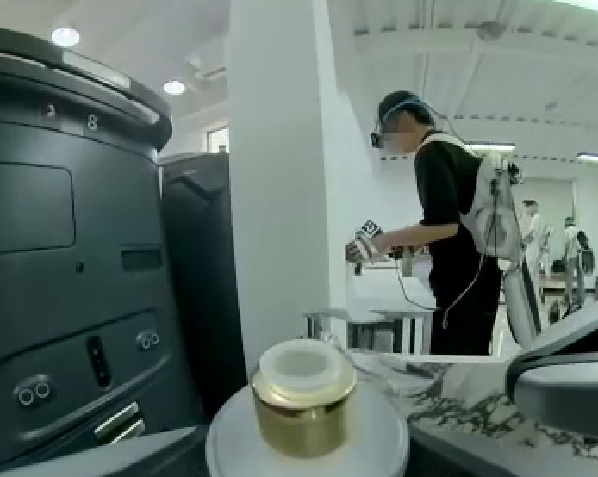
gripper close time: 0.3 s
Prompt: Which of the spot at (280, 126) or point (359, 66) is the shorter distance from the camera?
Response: spot at (280, 126)

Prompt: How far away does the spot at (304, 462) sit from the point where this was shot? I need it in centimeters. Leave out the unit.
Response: 4.9

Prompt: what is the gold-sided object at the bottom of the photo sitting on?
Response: it's sitting on a pale round disc.

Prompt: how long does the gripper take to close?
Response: the gripper takes 0.3 s to close.

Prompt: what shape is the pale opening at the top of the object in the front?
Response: round, like a ring

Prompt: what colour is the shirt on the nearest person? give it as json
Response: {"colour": "black"}

